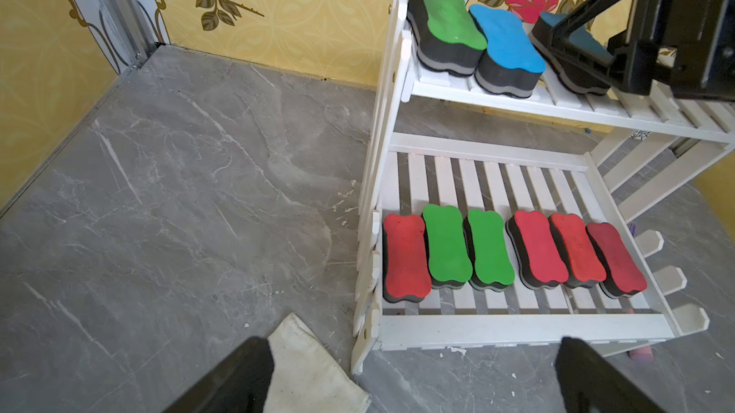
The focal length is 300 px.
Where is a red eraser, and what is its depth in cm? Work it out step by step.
Location: (405, 261)
Opposite edges: (407, 216), (407, 300)
Apparent size = 300 - 216 = 84 px
Real size ≈ 6.9 cm
Distance = focal length * real size / apparent size = 300 * 6.9 / 84 = 24.6 cm
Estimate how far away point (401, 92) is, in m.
0.189
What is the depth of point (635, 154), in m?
0.341
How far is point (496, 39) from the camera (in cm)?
18.9
